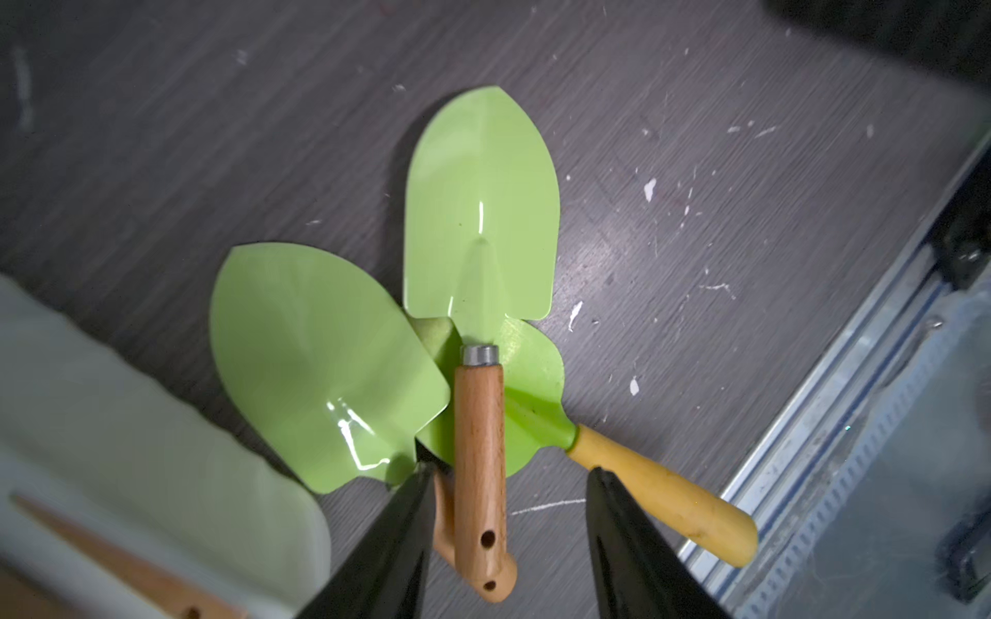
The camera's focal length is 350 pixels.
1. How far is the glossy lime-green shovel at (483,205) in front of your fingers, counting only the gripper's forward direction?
0.084 metres
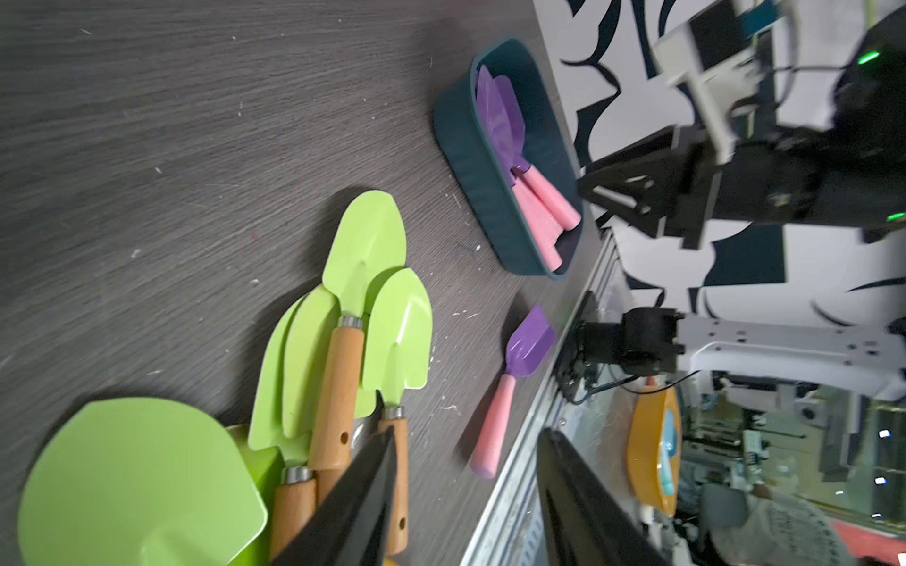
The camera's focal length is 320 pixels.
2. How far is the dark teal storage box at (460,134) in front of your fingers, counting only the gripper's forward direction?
0.256 metres
